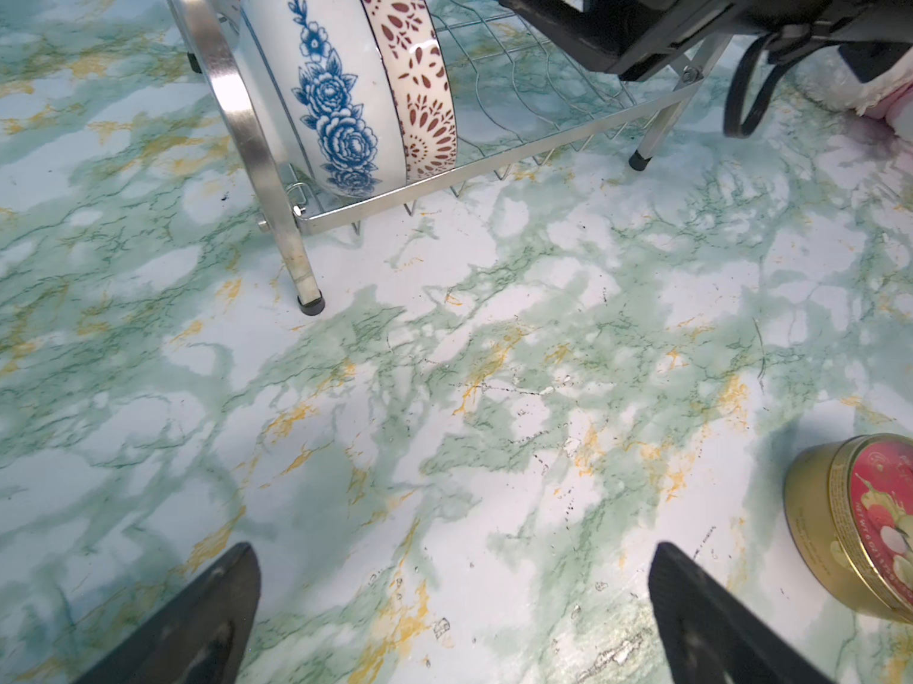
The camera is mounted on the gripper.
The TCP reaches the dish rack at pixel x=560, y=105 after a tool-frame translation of 11.1 centimetres right, 9.9 centimetres up and 37.7 centimetres forward.
